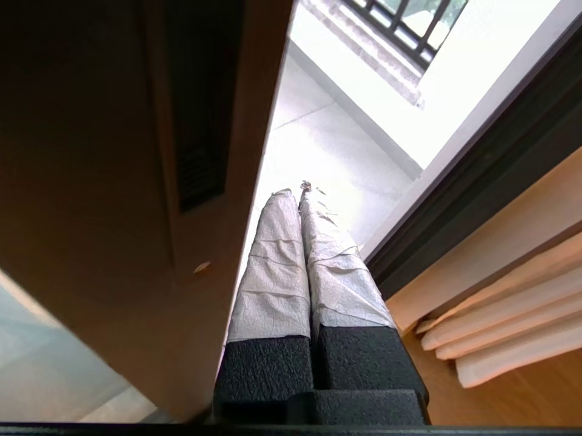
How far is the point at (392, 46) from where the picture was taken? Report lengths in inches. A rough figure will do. 56 in
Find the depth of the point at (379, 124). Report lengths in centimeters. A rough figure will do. 154 cm
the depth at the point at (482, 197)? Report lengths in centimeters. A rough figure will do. 70 cm
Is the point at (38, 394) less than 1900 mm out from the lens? yes
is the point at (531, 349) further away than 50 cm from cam yes
